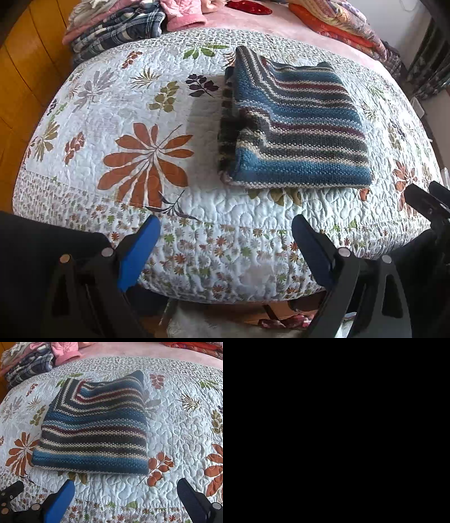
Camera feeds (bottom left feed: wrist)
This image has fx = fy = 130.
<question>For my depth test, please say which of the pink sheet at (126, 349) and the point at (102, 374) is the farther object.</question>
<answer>the pink sheet at (126, 349)</answer>
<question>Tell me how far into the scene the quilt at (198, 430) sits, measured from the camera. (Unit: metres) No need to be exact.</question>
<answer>approximately 0.28 metres</answer>
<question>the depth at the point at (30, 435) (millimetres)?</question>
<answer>approximately 368 millimetres</answer>
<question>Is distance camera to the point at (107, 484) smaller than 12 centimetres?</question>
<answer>no</answer>
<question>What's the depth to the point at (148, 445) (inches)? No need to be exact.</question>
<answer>approximately 11 inches</answer>
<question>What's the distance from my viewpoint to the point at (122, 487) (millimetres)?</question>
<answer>approximately 239 millimetres</answer>
